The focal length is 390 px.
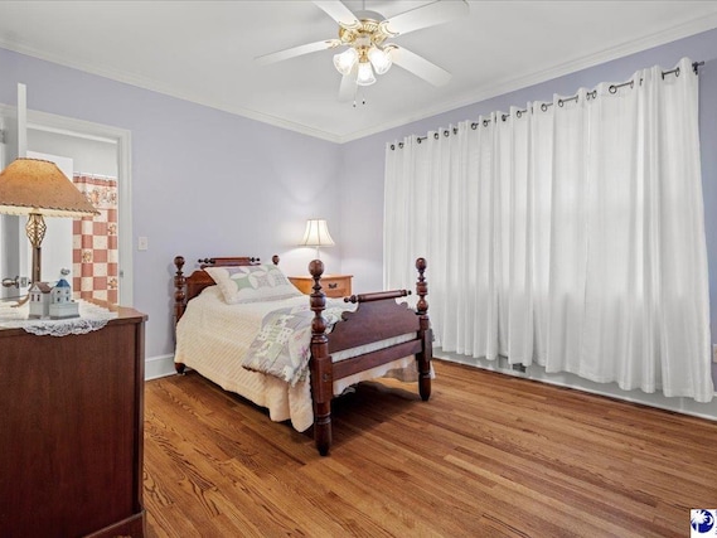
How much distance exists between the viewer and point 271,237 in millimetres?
4297

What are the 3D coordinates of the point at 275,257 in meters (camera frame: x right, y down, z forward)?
(-0.89, -0.12, 4.24)

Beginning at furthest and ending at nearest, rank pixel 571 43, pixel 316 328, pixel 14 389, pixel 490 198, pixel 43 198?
1. pixel 490 198
2. pixel 571 43
3. pixel 316 328
4. pixel 43 198
5. pixel 14 389

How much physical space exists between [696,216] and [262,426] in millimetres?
3011

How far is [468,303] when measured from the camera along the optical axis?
359 cm

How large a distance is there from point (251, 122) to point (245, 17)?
5.52 ft

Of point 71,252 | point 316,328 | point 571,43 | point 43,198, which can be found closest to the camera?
point 43,198

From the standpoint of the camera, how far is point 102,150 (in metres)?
4.79

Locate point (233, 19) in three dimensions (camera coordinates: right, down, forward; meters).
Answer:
(-0.78, -1.57, 2.49)

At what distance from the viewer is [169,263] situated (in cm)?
356

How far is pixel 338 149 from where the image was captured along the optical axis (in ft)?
16.4

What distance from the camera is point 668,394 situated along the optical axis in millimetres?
2489

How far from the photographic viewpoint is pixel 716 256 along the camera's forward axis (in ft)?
7.87

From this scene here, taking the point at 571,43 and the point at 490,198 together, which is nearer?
the point at 571,43

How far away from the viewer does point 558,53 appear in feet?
9.46

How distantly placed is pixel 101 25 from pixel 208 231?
67.7 inches

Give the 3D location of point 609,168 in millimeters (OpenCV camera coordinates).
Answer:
(1800, -725, 2751)

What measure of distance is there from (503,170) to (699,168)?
53.0 inches

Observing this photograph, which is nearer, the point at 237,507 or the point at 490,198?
the point at 237,507

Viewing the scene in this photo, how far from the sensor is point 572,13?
7.84 ft

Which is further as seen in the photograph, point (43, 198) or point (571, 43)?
point (571, 43)

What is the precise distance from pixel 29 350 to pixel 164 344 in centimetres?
243

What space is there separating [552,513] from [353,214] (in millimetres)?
3796
